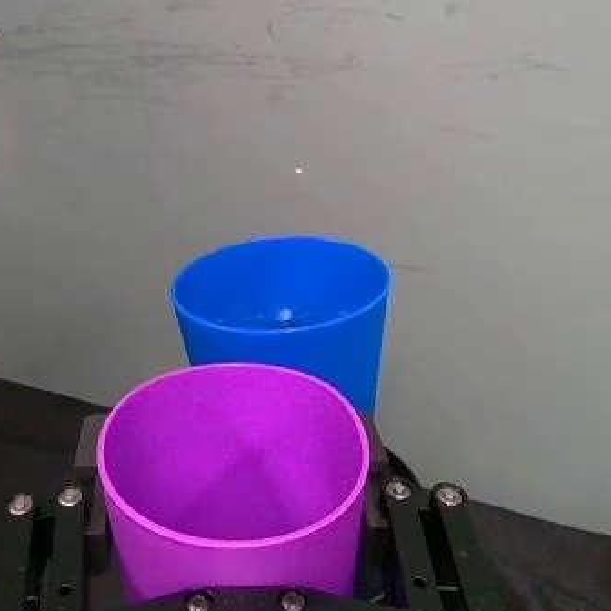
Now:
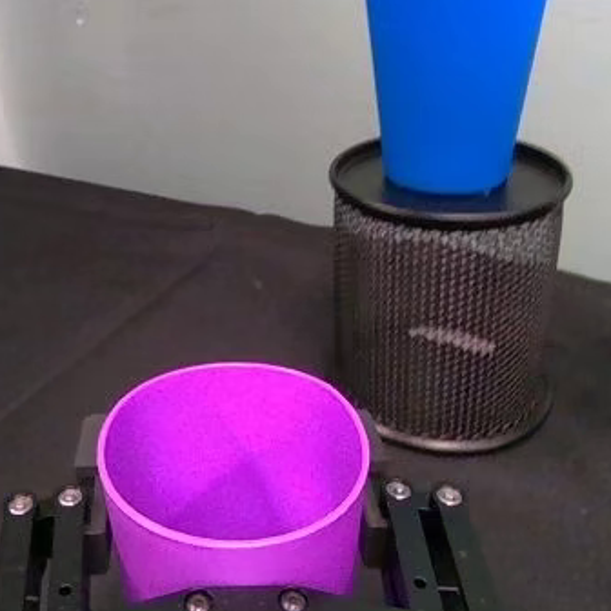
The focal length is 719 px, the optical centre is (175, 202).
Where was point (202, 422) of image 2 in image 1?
moved
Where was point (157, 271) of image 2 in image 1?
hidden
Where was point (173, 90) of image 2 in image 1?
[68, 202]
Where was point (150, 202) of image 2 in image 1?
[24, 401]
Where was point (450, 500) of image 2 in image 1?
on the gripper
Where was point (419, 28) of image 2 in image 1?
hidden
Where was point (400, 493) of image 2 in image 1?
on the gripper
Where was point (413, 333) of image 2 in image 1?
out of view
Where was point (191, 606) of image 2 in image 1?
on the gripper
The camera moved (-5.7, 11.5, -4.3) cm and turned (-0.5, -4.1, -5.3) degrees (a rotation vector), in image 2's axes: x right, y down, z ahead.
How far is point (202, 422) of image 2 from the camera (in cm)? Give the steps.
Match in image 1: it moved, so can't triangulate
Estimated depth ≈ 15.8 cm
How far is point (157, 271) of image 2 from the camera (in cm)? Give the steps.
Match in image 1: hidden, so can't triangulate
Estimated depth ≈ 41.6 cm
